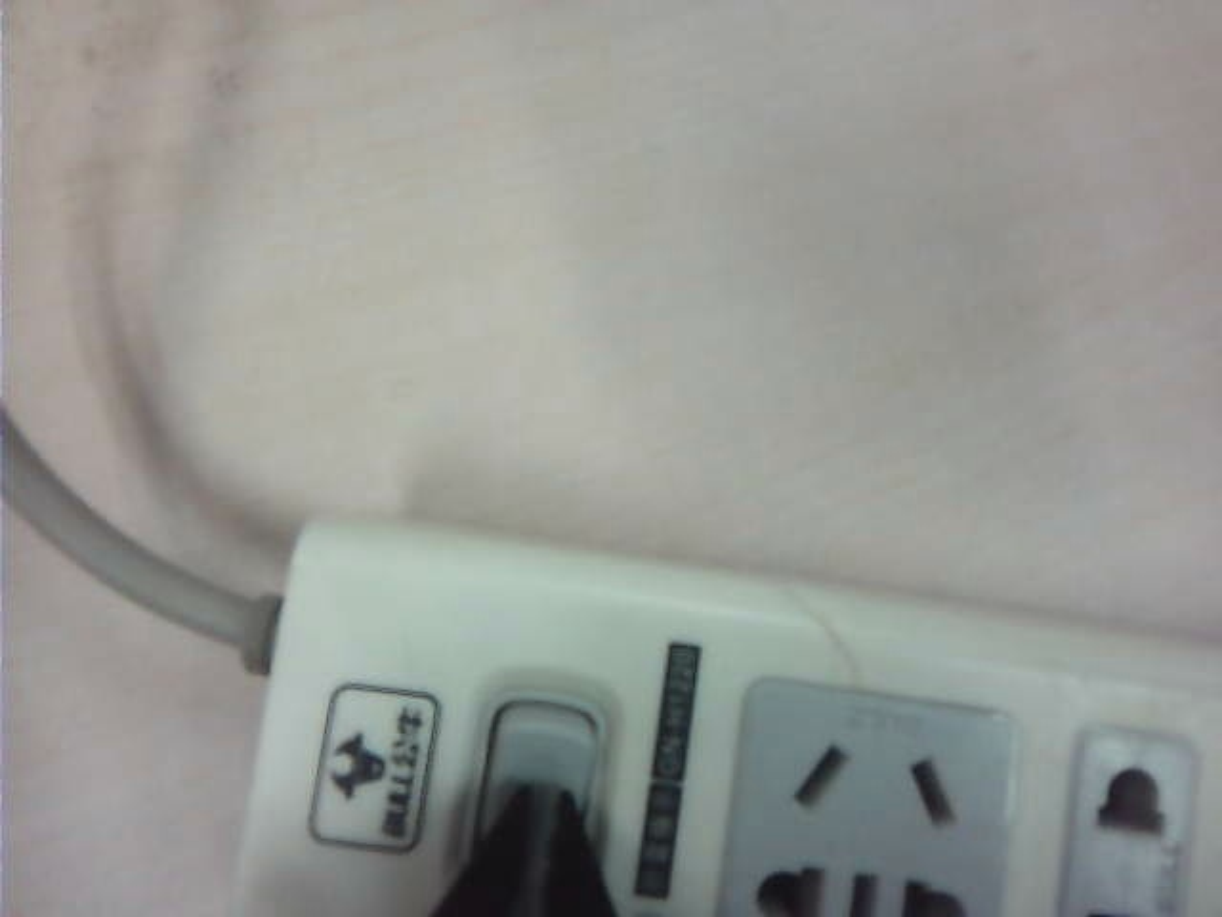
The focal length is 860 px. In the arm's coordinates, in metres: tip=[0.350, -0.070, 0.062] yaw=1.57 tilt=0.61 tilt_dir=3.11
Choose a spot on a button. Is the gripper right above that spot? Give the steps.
Button: at (539, 767)
Where the gripper would land: (558, 739)
Gap right in the picture ≈ 0.000 m
Gap up in the picture ≈ 0.005 m, ignoring height (the point only appears below the landing spot because of the viewpoint)
Picture right, in the arm's axes = (cos(yaw), sin(yaw)) = (cos(1.57), sin(1.57)) = (0.001, 1.000)
Picture up, in the arm's axes = (-sin(yaw), cos(yaw)) = (-1.000, 0.001)
Move = gap right × picture right + gap up × picture up = 0.000 × (0.001, 1.000) + 0.005 × (-1.000, 0.001) = (-0.005, 0.000) m
Goal = tip + move = (0.350, -0.070) + (-0.005, 0.000) = (0.345, -0.070) m
Distance to move = √((-0.005)² + 0.000²) = 0.005 m
Lined up (within 0.02 m)? 0.005 < 0.02, so yes
